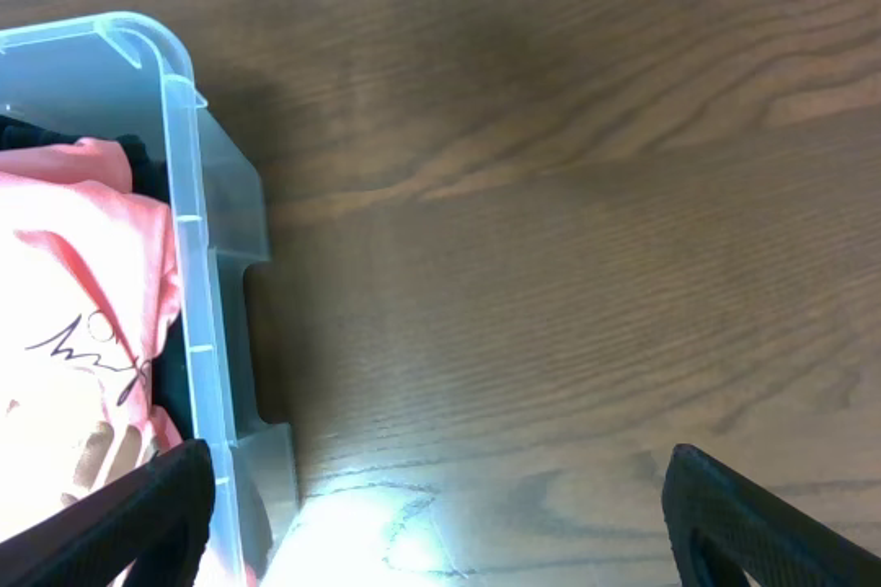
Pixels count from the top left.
- so is the garment at [53, 302] left of the tool tip or what
(A) Yes
(B) No
- (A)
- how far ahead along the gripper direction is the garment at [53, 302]
(A) 3.7 inches
(B) 7.9 inches
- (A)
